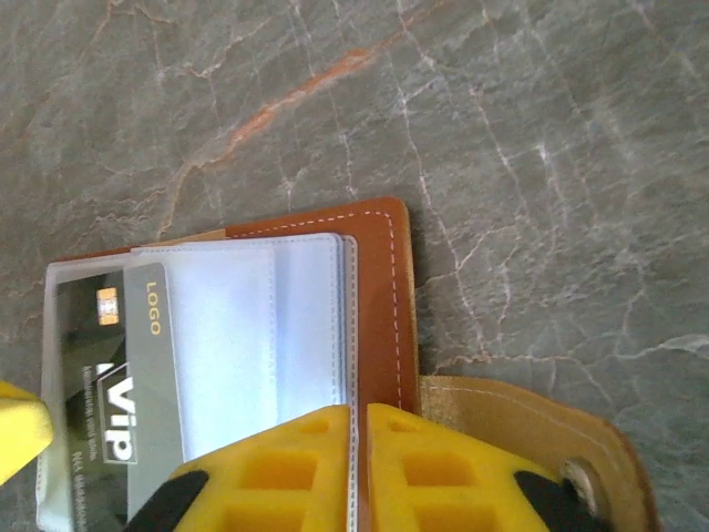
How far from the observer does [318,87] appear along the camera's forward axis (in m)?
0.121

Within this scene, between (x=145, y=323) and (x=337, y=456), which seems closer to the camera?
(x=337, y=456)

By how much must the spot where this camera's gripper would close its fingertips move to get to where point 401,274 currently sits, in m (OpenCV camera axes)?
(0.009, -0.033, 0.003)

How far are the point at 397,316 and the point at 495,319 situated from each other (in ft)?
0.069

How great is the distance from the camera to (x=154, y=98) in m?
0.160

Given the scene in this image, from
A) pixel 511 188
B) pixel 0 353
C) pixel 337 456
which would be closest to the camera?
pixel 337 456

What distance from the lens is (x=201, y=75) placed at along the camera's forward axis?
0.483 ft

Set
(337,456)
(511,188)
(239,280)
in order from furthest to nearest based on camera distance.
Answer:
(239,280) → (511,188) → (337,456)

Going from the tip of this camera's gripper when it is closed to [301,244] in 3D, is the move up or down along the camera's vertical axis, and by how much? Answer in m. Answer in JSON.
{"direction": "up", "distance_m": 0.040}

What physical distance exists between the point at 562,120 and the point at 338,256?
0.185ft

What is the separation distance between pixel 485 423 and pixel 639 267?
4.3 cm

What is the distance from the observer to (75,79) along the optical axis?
0.624 ft

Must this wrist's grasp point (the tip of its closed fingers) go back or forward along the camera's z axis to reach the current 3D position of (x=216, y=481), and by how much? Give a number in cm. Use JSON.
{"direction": "back", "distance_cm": 3.2}

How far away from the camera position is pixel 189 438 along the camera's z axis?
0.387 feet

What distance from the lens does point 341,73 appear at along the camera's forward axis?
4.64 inches

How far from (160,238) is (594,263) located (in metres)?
0.135

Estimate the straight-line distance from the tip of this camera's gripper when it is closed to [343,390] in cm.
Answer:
0.9

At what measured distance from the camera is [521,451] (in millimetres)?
85

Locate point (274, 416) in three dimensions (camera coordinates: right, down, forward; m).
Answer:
(-0.021, 0.038, 0.106)

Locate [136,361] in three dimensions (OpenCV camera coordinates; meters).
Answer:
(-0.066, 0.030, 0.128)

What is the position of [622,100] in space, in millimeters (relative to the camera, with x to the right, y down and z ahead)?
(51, -32, 84)

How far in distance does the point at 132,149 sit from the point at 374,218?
0.378ft

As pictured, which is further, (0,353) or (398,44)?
(0,353)

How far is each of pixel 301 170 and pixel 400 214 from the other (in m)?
0.038

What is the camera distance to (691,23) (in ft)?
0.260

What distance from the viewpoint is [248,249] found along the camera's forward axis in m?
0.114

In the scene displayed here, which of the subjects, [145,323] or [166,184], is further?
[166,184]
